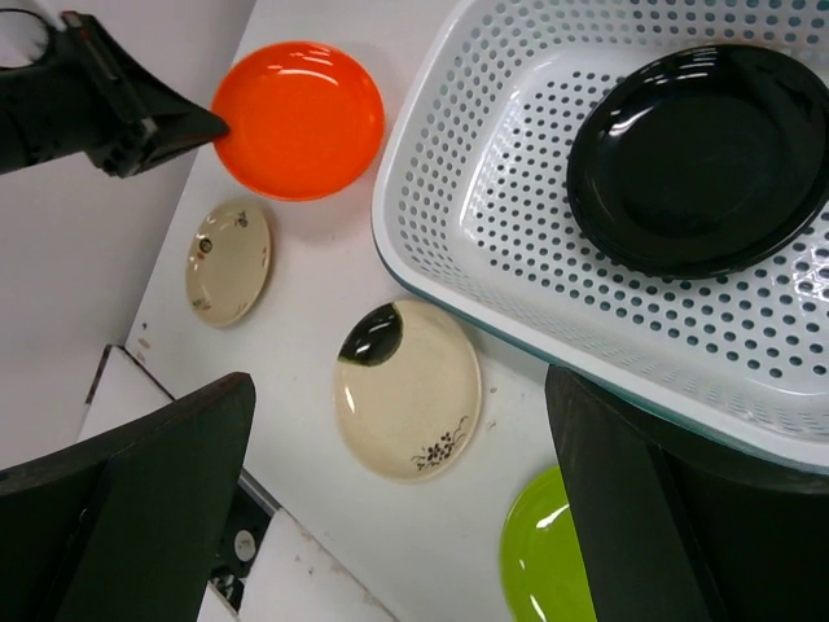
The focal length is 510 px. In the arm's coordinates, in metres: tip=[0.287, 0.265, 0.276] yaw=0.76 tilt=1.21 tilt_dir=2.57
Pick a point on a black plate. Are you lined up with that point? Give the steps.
Black plate: pixel (697, 174)
Spot straight below the gripper: (607, 419)
Offset right in the image ~ 0.078 m
Offset up in the image ~ 0.146 m
Image right, in the arm's axes = (cos(yaw), sin(yaw)) = (cos(0.76), sin(0.76)) = (0.725, 0.689)
Image up, in the arm's axes = (-sin(yaw), cos(yaw)) = (-0.689, 0.725)
Move = offset right * image right + offset up * image up = 0.078 * (0.725, 0.689) + 0.146 * (-0.689, 0.725) = (-0.044, 0.160) m
Goal = tip + move = (0.287, 0.265) + (-0.044, 0.160) = (0.243, 0.425) m
Length of the move = sqrt((-0.044)**2 + 0.160**2) = 0.166 m
Lined up (within 0.02 m)? 0.166 >= 0.02, so no
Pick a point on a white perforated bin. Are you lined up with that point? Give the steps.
White perforated bin: pixel (723, 357)
Spot straight below the gripper: (607, 419)
Offset right in the image ~ 0.075 m
Offset up in the image ~ 0.034 m
Image right, in the arm's axes = (cos(yaw), sin(yaw)) = (cos(0.76), sin(0.76)) = (0.725, 0.689)
Image up, in the arm's axes = (-sin(yaw), cos(yaw)) = (-0.689, 0.725)
Move = offset right * image right + offset up * image up = 0.075 * (0.725, 0.689) + 0.034 * (-0.689, 0.725) = (0.031, 0.076) m
Goal = tip + move = (0.287, 0.265) + (0.031, 0.076) = (0.318, 0.341) m
Length of the move = sqrt(0.031**2 + 0.076**2) = 0.082 m
Lined up (within 0.02 m)? 0.082 >= 0.02, so no
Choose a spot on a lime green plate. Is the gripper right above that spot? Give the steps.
Lime green plate: pixel (542, 566)
Spot straight below the gripper: (607, 419)
Offset right in the image ~ -0.053 m
Offset up in the image ~ -0.097 m
Image right, in the arm's axes = (cos(yaw), sin(yaw)) = (cos(0.76), sin(0.76)) = (0.725, 0.689)
Image up, in the arm's axes = (-sin(yaw), cos(yaw)) = (-0.689, 0.725)
Move = offset right * image right + offset up * image up = -0.053 * (0.725, 0.689) + (-0.097) * (-0.689, 0.725) = (0.028, -0.107) m
Goal = tip + move = (0.287, 0.265) + (0.028, -0.107) = (0.315, 0.158) m
Length of the move = sqrt(0.028**2 + (-0.107)**2) = 0.111 m
Lined up (within 0.02 m)? 0.111 >= 0.02, so no
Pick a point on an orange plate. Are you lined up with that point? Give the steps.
Orange plate: pixel (298, 103)
Spot straight below the gripper: (607, 419)
Offset right in the image ~ -0.217 m
Offset up in the image ~ 0.287 m
Image right, in the arm's axes = (cos(yaw), sin(yaw)) = (cos(0.76), sin(0.76)) = (0.725, 0.689)
Image up, in the arm's axes = (-sin(yaw), cos(yaw)) = (-0.689, 0.725)
Move = offset right * image right + offset up * image up = -0.217 * (0.725, 0.689) + 0.287 * (-0.689, 0.725) = (-0.355, 0.059) m
Goal = tip + move = (0.287, 0.265) + (-0.355, 0.059) = (-0.068, 0.324) m
Length of the move = sqrt((-0.355)**2 + 0.059**2) = 0.360 m
Lined up (within 0.02 m)? 0.360 >= 0.02, so no
